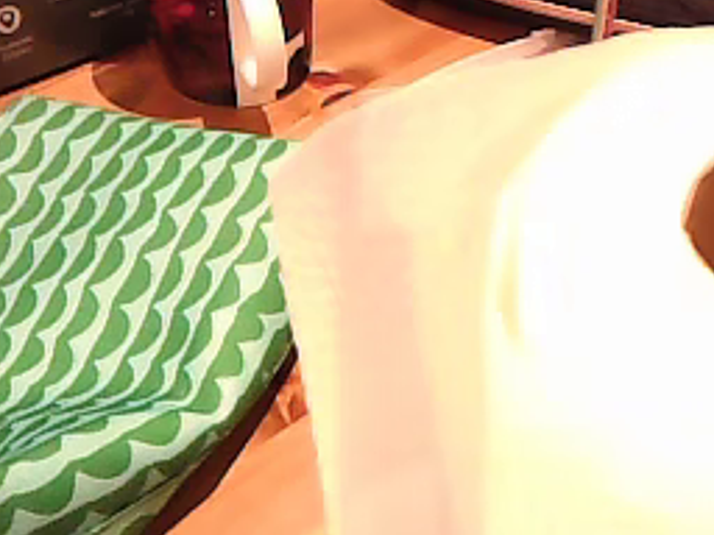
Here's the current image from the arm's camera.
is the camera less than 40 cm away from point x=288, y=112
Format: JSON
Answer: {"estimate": false}
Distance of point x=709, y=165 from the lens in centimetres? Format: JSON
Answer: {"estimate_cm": 18.1}
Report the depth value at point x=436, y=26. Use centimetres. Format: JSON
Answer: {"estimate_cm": 62.7}
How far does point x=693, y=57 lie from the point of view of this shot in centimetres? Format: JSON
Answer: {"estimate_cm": 19.3}
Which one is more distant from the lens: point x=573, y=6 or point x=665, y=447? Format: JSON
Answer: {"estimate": "point x=573, y=6"}
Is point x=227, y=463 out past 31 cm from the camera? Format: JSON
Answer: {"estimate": true}
